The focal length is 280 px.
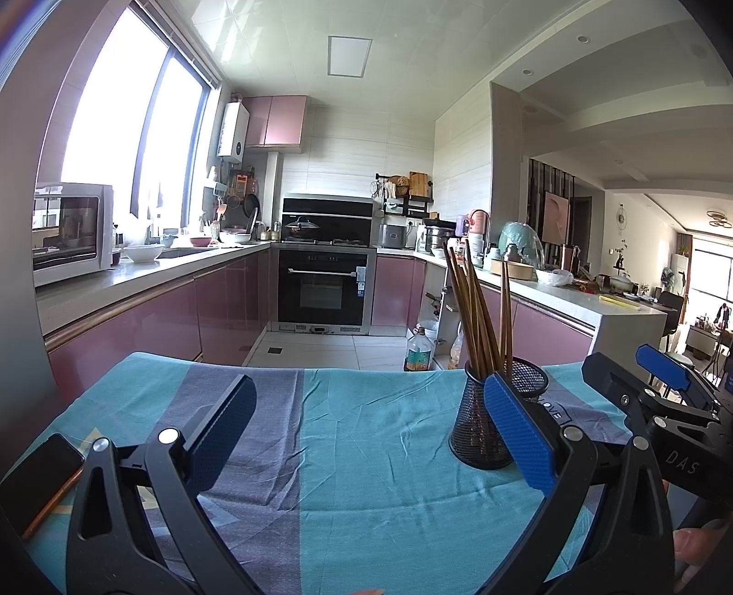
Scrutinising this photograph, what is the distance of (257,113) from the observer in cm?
216.4

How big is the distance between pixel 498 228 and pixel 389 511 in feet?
6.313

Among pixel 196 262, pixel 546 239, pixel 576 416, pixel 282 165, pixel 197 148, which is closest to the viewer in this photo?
pixel 576 416

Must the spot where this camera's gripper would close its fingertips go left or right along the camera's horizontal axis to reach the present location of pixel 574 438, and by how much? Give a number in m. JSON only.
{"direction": "right", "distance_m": 0.060}

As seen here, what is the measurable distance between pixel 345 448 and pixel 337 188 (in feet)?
9.110

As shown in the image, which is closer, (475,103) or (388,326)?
(475,103)

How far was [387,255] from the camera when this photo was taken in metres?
2.377

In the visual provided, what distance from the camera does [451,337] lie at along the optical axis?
1845 millimetres

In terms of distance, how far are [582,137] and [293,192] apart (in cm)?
302.7

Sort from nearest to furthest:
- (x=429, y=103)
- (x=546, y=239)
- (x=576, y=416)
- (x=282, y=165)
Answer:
1. (x=576, y=416)
2. (x=429, y=103)
3. (x=282, y=165)
4. (x=546, y=239)

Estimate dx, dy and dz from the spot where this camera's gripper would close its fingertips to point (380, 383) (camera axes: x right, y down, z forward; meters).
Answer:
(0.016, 0.091, 0.254)

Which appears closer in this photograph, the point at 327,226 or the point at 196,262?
the point at 196,262

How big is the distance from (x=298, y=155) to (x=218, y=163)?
2.861ft

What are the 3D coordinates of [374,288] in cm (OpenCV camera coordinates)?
(4.4, -5.4, 244.4)

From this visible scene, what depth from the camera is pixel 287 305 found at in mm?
2380

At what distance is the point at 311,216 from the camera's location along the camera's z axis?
2591mm

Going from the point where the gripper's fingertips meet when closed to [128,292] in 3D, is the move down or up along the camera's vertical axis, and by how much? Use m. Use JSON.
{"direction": "up", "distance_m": 0.041}

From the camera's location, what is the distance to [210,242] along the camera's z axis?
1.570 meters

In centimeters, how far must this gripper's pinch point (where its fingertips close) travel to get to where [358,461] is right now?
16.8

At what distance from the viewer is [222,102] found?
176.4 cm

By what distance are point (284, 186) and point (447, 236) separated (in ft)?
5.557

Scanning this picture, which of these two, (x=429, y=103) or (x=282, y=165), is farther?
(x=282, y=165)

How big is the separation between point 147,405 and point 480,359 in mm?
389

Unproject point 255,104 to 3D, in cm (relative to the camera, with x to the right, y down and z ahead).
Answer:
(-110.8, -185.8, 213.3)

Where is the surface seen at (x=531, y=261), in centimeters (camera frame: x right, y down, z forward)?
(101.0, -20.9, 154.0)

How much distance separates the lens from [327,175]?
268.0 cm

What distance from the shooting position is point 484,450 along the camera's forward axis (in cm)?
23.4
